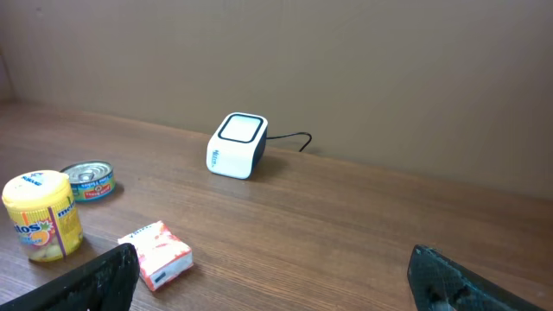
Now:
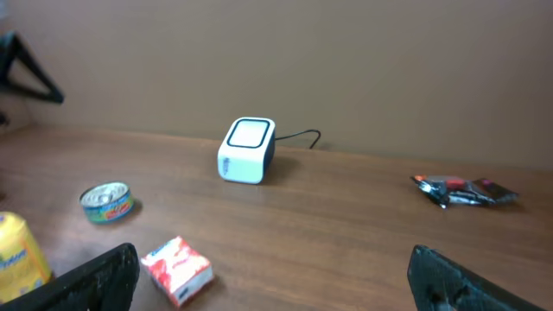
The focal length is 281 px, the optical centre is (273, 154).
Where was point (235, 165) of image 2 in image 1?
[224, 158]
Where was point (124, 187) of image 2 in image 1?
[107, 168]
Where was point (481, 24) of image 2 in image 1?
[475, 47]
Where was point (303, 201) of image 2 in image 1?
[289, 200]
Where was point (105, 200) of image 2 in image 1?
[86, 179]
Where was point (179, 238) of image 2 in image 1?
[160, 223]
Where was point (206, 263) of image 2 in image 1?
[186, 249]
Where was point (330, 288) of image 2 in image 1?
[311, 284]
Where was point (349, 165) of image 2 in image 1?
[337, 170]
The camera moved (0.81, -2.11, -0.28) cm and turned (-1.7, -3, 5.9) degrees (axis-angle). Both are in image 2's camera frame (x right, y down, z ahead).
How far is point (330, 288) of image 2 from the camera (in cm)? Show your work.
Match in image 1: (311, 284)
Lens distortion: small
Without the rotation = (311, 284) rotated by (1.7, 3, -5.9) degrees = (338, 270)
Disparity in y = 270 - 288 = -18 px
Pixels from centre = 270 - 154 = 116 px
Depth = (focal length · move down - pixels from centre · move ahead) / disparity = (281 · (-2.11) - 116 · (-0.28)) / (-18) = (-592.91 - (-32.48)) / (-18) = -560.43 / (-18) = 31.1 cm
